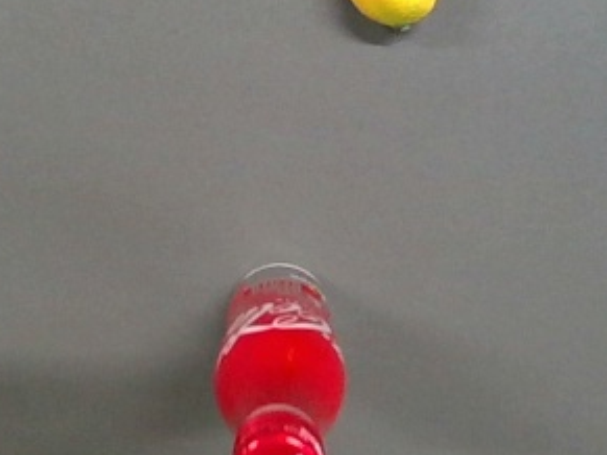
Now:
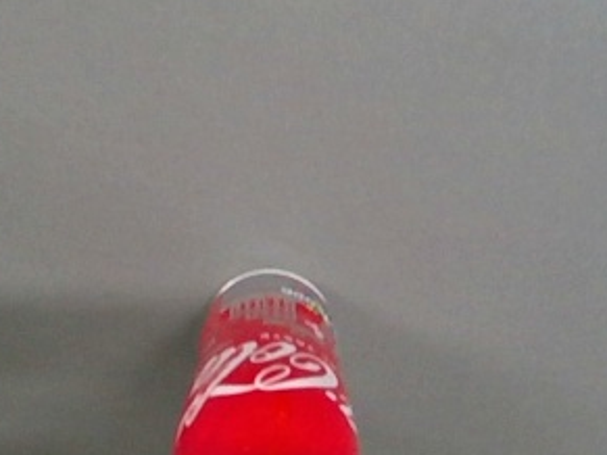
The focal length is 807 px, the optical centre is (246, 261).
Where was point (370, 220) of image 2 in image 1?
[357, 226]
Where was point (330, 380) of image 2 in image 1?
[325, 328]
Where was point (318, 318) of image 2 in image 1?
[317, 295]
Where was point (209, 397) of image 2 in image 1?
[240, 335]
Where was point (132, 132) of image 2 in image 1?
[177, 157]
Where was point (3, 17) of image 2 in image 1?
[82, 70]
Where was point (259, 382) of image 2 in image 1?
[276, 323]
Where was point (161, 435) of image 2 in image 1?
[193, 396]
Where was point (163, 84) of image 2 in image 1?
[201, 121]
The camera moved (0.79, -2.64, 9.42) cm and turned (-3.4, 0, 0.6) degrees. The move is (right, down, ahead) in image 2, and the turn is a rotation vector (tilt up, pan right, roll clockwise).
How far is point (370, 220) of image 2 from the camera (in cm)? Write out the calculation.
Match in image 1: (357, 226)
Lens distortion: small
Corrected for the turn = (357, 226) rotated by (3.4, 0, -0.6) degrees = (357, 177)
Shift in y = 177 − 220 = -43 px
Pixels from centre = 177 − 261 = -84 px
Depth = (focal length × move down − pixels from centre × move ahead) ÷ shift = (807 × (-2.64) − (-84) × 9.42) ÷ (-43) = (-2130.48 − (-791.28)) ÷ (-43) = -1339.2 ÷ (-43) = 31.1 cm
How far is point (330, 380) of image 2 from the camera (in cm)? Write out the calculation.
Match in image 1: (325, 328)
Lens distortion: small
Corrected for the turn = (325, 328) rotated by (3.4, 0, -0.6) degrees = (325, 279)
Shift in y = 279 − 380 = -101 px
Pixels from centre = 279 − 261 = 18 px
Depth = (focal length × move down − pixels from centre × move ahead) ÷ shift = (807 × (-2.64) − 18 × 9.42) ÷ (-101) = (-2130.48 − 169.56) ÷ (-101) = -2300.04 ÷ (-101) = 22.8 cm
